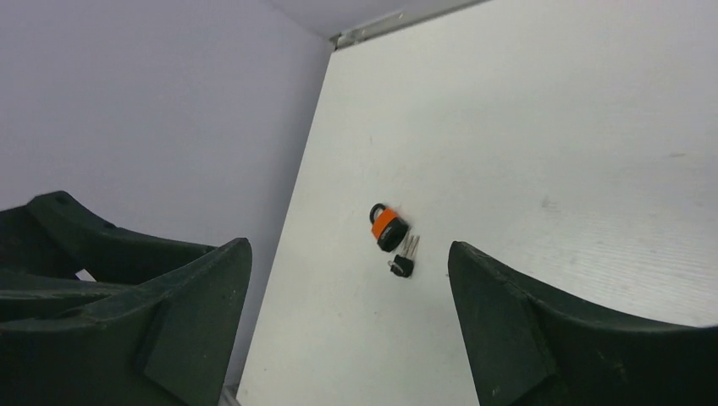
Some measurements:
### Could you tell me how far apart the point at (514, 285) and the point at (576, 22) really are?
Approximately 40.1 centimetres.

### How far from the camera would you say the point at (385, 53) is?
It's 61.3 centimetres away.

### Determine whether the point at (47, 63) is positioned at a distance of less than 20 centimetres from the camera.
no

